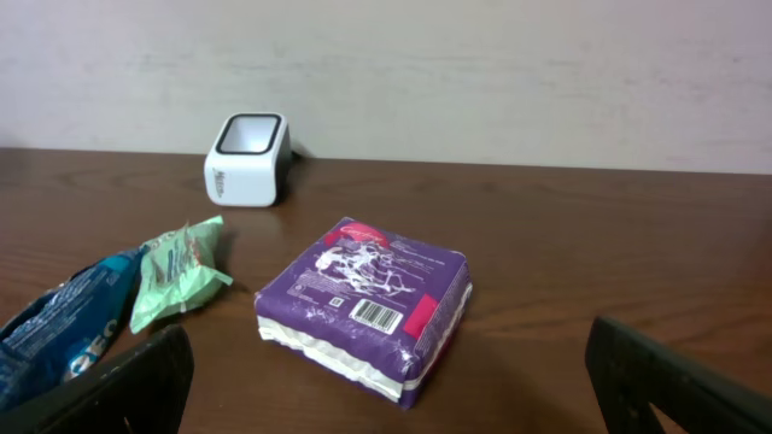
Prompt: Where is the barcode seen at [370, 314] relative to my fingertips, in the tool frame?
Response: Left: 0.8 cm / down: 9.2 cm / forward: 13.2 cm.

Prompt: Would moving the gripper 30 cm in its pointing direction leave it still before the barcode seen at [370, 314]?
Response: No.

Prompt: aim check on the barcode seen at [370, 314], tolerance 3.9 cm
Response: No.

